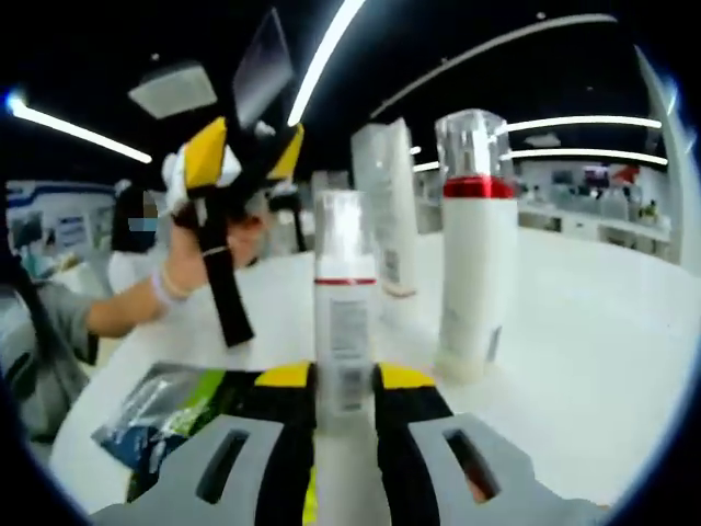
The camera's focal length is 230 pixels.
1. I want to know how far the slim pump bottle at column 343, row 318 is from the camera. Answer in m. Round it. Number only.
0.10
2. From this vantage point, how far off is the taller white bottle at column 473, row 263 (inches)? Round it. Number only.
4
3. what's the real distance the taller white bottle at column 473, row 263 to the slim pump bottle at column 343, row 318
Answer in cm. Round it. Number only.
8
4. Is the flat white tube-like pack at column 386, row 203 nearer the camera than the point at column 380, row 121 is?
yes
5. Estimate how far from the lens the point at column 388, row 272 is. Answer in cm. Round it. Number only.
21
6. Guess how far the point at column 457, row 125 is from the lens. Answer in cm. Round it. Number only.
10
